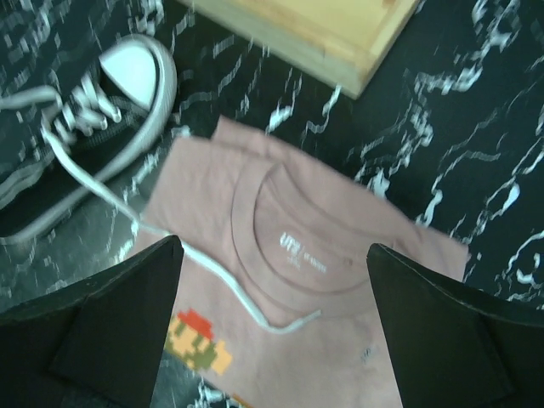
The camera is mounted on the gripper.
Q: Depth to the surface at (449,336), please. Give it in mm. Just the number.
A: 81
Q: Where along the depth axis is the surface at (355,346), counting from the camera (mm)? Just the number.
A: 308
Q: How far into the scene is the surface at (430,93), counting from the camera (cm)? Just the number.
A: 33.4
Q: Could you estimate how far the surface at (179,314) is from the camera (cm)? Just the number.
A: 31.9
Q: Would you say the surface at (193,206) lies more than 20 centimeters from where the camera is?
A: yes
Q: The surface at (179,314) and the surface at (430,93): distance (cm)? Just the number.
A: 33.1
